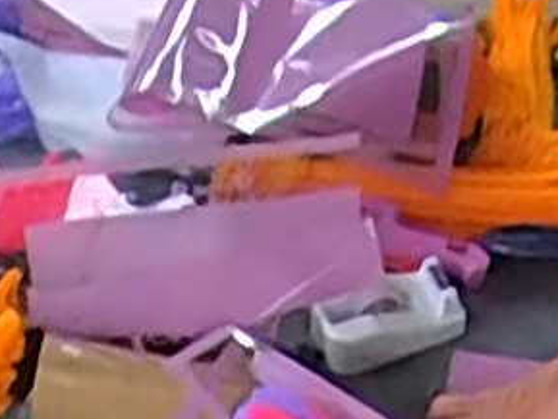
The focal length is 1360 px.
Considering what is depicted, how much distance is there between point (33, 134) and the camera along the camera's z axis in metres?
1.061

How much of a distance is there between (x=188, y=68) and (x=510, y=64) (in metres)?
0.293

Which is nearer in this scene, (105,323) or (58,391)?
(58,391)

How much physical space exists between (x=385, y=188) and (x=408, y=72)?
0.115m

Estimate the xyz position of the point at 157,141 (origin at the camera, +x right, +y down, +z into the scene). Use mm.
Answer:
(-92, -51, 1025)

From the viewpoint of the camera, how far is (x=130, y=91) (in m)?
1.015

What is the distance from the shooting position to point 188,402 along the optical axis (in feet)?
2.632

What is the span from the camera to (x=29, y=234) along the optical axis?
2.884 feet

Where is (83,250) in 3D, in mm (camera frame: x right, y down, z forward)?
(-128, 27, 890)

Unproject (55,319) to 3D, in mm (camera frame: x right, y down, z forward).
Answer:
(-151, 74, 907)

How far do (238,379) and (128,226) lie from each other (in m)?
0.143

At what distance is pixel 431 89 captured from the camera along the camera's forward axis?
1.106m

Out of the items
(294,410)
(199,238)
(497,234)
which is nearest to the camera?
(294,410)

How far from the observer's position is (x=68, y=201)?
923 millimetres

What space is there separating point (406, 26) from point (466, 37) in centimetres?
6.1

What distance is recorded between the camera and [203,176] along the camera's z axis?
961 mm

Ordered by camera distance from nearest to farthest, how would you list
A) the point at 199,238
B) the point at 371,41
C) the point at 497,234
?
the point at 199,238 < the point at 497,234 < the point at 371,41

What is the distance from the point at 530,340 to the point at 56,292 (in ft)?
1.056

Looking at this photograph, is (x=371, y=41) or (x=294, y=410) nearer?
(x=294, y=410)

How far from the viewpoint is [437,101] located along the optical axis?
1.108 meters

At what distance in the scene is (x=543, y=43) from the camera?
4.127 feet

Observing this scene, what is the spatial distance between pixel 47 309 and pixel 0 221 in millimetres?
73
